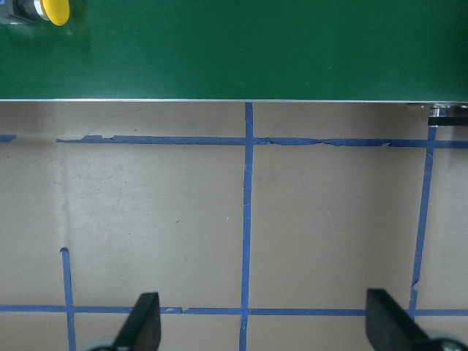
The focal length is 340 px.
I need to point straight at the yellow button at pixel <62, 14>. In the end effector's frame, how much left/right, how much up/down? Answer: Left 18.5 cm, up 19.8 cm.
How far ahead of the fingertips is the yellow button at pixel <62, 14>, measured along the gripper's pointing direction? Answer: 20.1 cm.
